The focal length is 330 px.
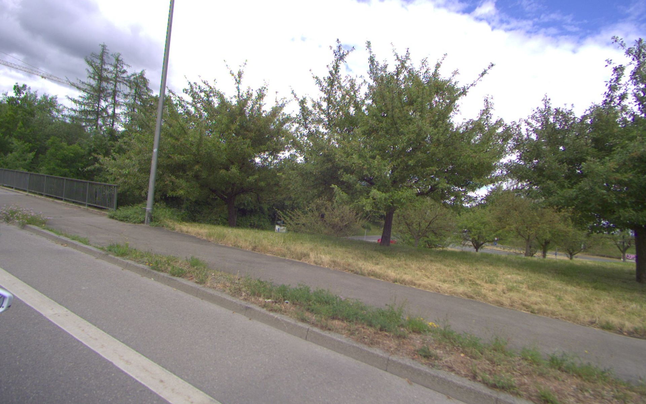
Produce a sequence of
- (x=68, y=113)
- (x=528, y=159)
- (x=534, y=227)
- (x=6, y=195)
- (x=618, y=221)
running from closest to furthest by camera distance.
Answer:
(x=618, y=221) < (x=528, y=159) < (x=6, y=195) < (x=534, y=227) < (x=68, y=113)

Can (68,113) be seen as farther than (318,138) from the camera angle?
Yes

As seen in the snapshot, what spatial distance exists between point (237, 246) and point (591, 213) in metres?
9.27

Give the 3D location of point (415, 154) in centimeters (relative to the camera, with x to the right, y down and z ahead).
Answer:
(266, -162, 977)

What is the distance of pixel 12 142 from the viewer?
26814 mm

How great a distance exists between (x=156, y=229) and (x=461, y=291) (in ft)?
28.5

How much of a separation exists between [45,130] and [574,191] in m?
39.9

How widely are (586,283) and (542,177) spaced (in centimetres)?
300

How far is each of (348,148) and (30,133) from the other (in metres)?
34.2

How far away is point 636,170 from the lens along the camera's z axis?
8135mm

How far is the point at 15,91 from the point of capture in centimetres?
2937

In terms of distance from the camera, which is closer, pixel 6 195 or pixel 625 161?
pixel 625 161

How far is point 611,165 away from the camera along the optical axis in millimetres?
7538

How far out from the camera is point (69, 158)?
2922cm

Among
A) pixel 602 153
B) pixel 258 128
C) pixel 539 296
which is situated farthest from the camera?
pixel 258 128

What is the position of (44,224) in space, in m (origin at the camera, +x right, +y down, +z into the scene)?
(-7.40, 0.34, 8.78)

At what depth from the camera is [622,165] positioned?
7.69 metres

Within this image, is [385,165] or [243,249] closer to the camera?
[243,249]

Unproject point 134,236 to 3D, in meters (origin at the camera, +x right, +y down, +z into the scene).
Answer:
(-4.99, 0.65, 8.73)

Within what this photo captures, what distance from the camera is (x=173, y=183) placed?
534 inches

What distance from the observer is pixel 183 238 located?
947cm

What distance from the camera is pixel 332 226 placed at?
2626 cm

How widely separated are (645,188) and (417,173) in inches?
205
